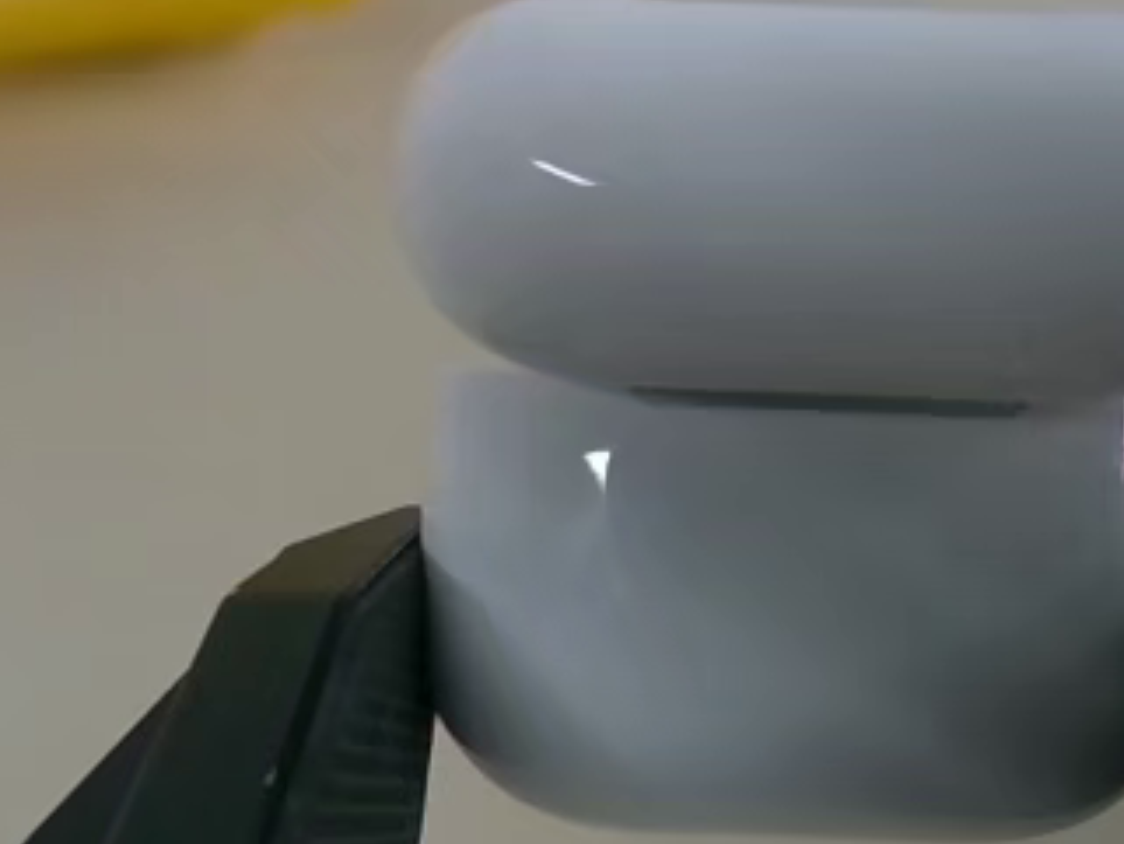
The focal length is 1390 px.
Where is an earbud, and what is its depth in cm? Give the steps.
Pixel: (663, 194)
Edge pixels: (846, 396), (860, 7)
Span in the image = √((860 − 846)² + (396 − 7)²) = 389 px
True span ≈ 2.2 cm
Distance from the camera = focal length × true span / span in the image = 1390 × 2.2 / 389 = 7.9 cm
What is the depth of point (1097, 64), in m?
0.074
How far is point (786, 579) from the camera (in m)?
0.083
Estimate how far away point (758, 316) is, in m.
0.074
